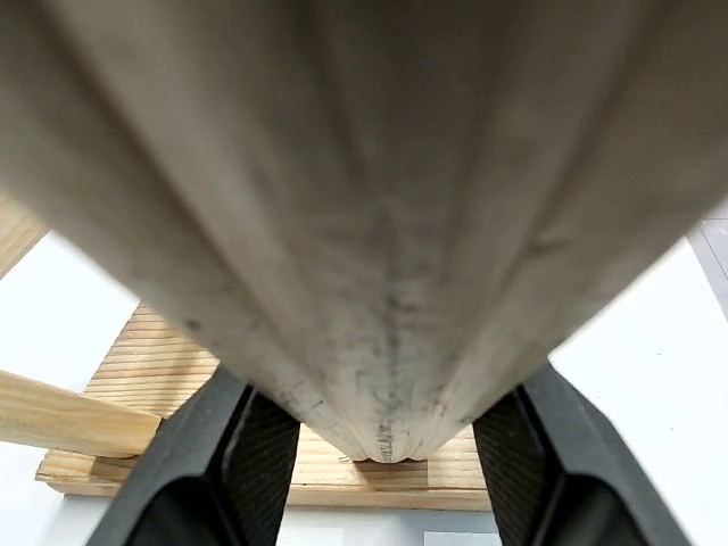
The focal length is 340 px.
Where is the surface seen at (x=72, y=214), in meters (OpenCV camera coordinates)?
(-0.032, -0.009, 0.036)

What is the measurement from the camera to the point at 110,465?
0.15 m

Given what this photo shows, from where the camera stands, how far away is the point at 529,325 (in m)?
0.05

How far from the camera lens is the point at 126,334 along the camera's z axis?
0.21 meters

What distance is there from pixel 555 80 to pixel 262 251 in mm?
33

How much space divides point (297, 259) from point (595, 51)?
1.30 inches

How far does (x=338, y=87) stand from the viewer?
0.03 m

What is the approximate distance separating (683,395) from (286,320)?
21.3cm

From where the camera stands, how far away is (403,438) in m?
0.09

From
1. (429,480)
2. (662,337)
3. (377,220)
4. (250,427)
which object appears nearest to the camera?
(377,220)

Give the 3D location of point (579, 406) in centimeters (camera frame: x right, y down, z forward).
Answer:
(3.6, 2.0, 6.1)

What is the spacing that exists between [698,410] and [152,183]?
234 mm

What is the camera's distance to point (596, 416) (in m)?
0.06

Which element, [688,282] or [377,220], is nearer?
[377,220]

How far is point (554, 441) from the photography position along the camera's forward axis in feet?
0.18

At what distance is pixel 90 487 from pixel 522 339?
208 millimetres

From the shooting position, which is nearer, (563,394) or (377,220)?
(377,220)

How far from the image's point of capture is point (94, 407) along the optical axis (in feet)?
0.45

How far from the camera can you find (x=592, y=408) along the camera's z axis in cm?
6.1

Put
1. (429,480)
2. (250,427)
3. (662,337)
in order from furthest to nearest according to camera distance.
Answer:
(662,337) > (429,480) > (250,427)

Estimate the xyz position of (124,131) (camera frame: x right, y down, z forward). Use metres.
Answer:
(-0.023, -0.015, 0.031)

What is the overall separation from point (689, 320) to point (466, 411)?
20.3 cm
